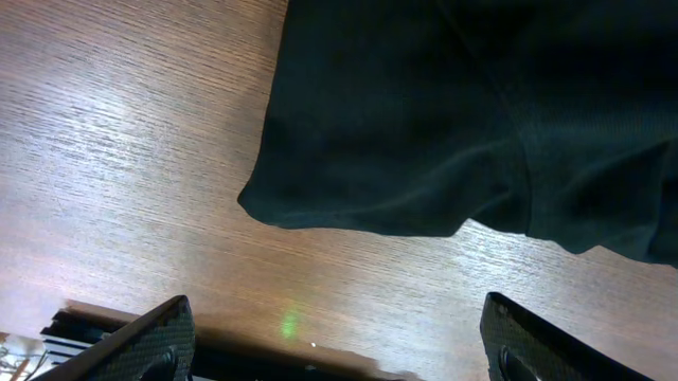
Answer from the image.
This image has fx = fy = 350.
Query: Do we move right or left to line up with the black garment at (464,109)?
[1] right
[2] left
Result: 1
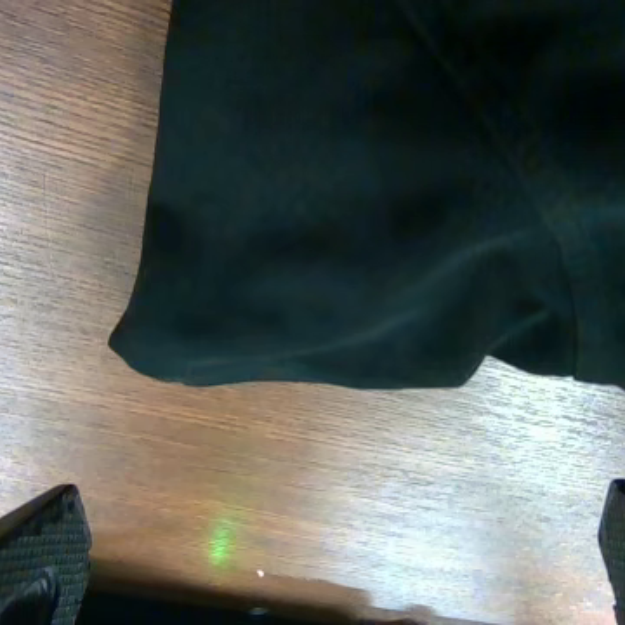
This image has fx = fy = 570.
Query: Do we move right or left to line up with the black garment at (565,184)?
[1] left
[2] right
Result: 2
